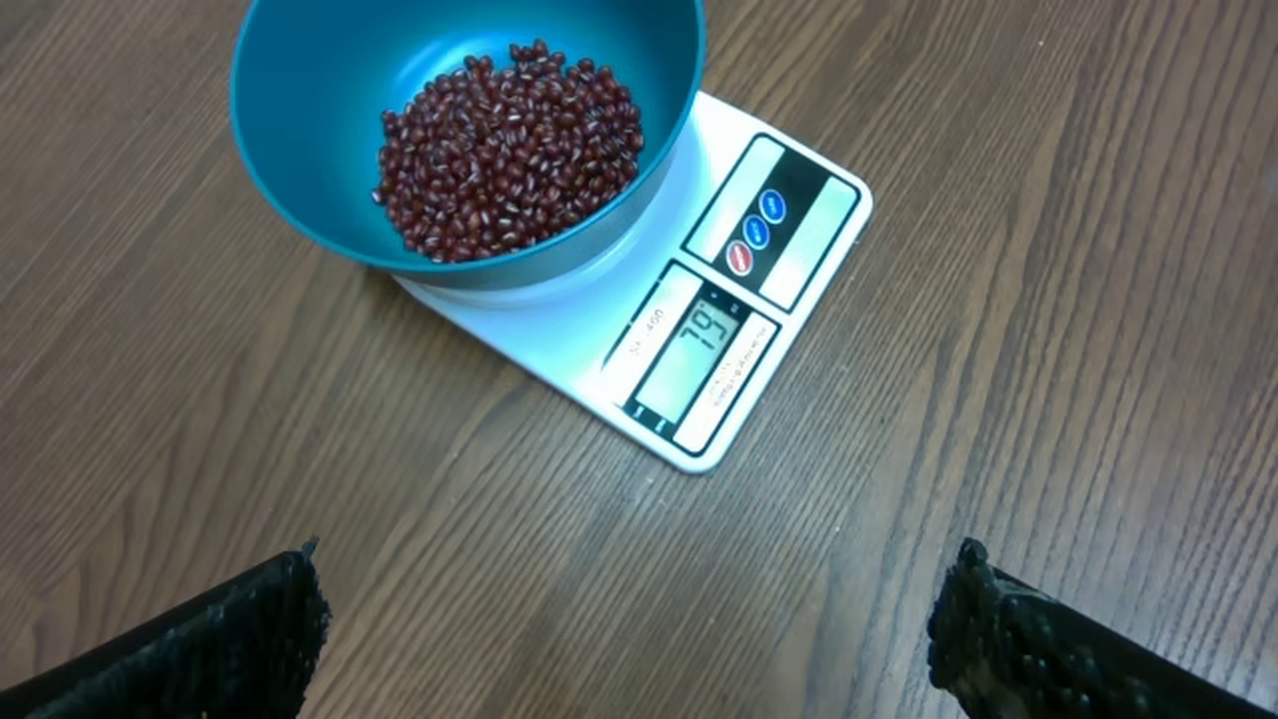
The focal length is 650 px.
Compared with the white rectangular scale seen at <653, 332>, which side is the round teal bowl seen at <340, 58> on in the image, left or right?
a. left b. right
a. left

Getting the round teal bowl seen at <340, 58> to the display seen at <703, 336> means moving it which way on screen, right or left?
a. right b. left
a. right

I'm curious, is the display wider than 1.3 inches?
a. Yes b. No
b. No

